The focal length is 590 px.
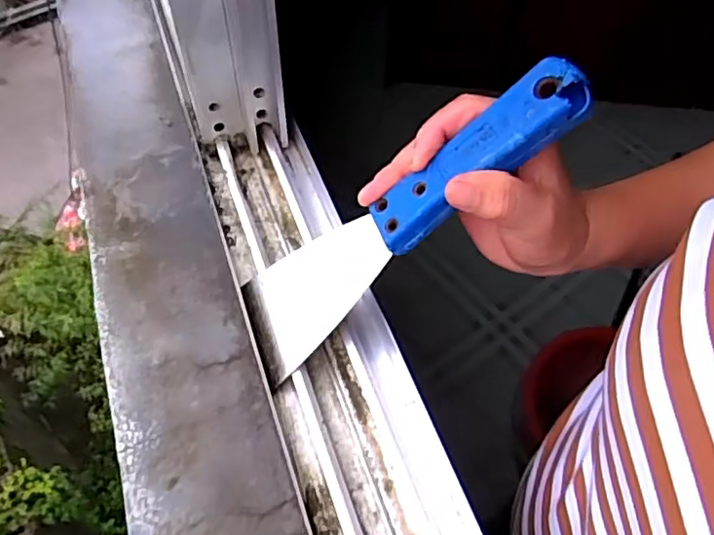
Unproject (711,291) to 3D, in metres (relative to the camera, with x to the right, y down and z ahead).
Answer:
(0.132, 0.009, 0.218)

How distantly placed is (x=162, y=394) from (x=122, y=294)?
0.253 feet

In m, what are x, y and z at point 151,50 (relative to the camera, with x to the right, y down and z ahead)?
(-0.179, -0.190, 0.512)

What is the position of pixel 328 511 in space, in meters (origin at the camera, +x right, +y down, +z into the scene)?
(-0.014, 0.124, 0.297)

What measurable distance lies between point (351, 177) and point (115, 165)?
1458mm

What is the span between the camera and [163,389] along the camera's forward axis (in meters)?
0.338

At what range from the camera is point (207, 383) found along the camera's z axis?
13.31 inches

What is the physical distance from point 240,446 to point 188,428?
1.25 inches

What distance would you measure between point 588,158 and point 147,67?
4.962 ft

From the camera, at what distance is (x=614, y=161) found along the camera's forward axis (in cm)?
171.1

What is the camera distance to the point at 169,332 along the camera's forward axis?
0.359m

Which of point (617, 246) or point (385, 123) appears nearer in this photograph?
point (617, 246)

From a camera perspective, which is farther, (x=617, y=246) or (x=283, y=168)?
(x=283, y=168)

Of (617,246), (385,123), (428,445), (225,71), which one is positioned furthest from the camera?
(385,123)

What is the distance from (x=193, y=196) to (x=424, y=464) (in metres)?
0.242

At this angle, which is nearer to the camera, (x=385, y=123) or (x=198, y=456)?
(x=198, y=456)

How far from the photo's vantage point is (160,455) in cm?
31.8

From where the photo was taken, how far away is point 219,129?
0.421m

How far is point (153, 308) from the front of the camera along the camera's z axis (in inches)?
14.52

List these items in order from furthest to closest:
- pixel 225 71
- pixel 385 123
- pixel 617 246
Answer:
pixel 385 123 > pixel 225 71 > pixel 617 246

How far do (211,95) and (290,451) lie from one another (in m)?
0.241

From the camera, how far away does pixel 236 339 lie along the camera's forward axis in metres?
0.351

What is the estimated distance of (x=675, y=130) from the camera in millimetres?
1768
